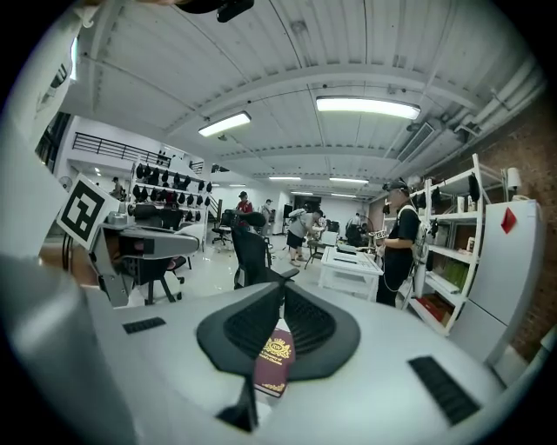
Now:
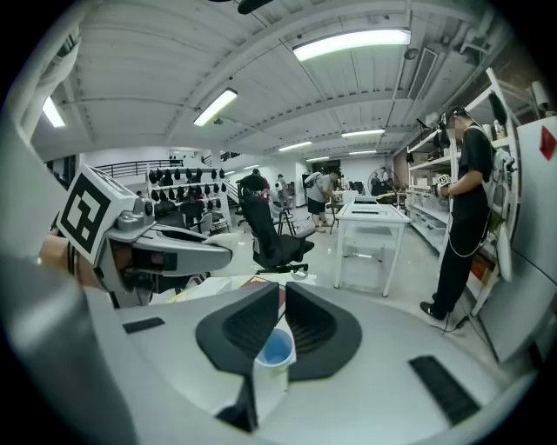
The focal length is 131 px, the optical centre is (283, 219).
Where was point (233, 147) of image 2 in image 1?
[226, 163]
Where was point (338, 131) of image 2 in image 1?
[327, 174]
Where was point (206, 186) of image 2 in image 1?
[190, 196]
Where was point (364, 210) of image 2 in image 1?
[344, 259]
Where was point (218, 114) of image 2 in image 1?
[225, 131]
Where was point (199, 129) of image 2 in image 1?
[201, 138]
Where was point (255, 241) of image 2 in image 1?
[240, 270]
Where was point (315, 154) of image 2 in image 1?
[300, 188]
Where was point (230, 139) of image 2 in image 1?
[225, 155]
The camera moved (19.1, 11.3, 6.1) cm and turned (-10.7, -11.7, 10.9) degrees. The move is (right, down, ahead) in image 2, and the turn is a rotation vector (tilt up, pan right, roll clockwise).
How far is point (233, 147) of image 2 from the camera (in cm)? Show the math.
In image 1: (226, 163)
Lens distortion: too large to triangulate
Depth by eye ≈ 405.2 cm
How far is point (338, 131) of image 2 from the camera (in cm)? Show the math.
In image 1: (327, 174)
Lens distortion: too large to triangulate
Depth by eye ≈ 373.2 cm
